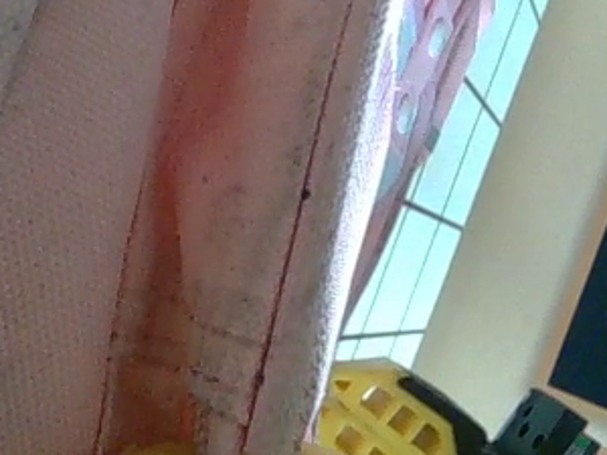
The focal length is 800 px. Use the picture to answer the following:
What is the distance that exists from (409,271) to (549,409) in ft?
1.08

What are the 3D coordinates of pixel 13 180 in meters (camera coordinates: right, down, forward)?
(-0.029, -0.005, 0.077)

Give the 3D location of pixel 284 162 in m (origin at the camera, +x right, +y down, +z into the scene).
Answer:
(-0.002, -0.006, 0.079)

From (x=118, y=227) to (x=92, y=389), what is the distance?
0.061 feet

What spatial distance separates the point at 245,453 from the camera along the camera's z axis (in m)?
0.08

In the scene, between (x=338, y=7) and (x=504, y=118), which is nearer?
(x=338, y=7)

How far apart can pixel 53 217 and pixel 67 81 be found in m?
0.01

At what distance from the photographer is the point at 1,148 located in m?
0.07

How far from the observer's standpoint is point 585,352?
780mm

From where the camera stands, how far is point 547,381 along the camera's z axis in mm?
787

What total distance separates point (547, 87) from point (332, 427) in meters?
0.58

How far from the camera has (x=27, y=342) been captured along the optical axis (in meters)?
0.08

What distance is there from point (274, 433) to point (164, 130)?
3.7 cm

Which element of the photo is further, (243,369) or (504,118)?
(504,118)

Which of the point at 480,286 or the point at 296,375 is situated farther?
the point at 480,286

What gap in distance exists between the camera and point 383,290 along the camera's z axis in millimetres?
596

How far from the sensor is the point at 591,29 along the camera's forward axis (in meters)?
0.80

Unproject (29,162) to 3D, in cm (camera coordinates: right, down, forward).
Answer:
(-2.7, -0.6, 7.8)

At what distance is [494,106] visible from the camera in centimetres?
71.0

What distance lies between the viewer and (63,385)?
0.09m

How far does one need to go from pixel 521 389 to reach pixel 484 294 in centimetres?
9.4
